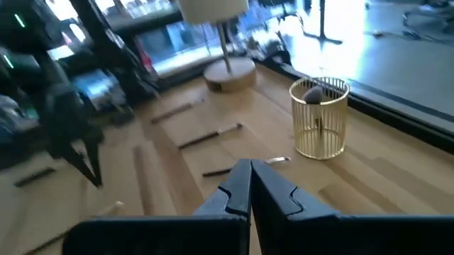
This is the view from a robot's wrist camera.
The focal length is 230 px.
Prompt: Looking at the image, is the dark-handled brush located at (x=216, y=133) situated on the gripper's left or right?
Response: Left.

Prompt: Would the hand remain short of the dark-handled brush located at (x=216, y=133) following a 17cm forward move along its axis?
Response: Yep.

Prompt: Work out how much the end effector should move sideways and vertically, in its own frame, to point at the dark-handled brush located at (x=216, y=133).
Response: 3.8cm to the left, 11.1cm down.

